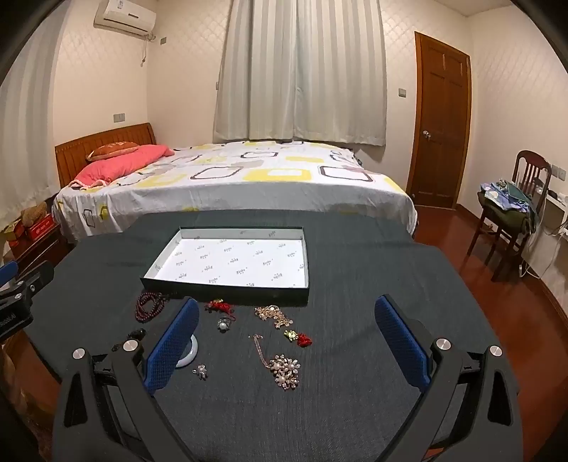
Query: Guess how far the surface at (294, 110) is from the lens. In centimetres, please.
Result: Close to 179 centimetres.
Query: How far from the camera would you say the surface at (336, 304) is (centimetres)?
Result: It's about 36 centimetres away.
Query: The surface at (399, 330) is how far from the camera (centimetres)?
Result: Roughly 8 centimetres from the viewpoint.
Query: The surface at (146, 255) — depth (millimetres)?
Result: Roughly 472 millimetres.
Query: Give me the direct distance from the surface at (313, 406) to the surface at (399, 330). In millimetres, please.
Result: About 216 millimetres, straight-line.
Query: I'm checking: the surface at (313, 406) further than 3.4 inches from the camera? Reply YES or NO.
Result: YES
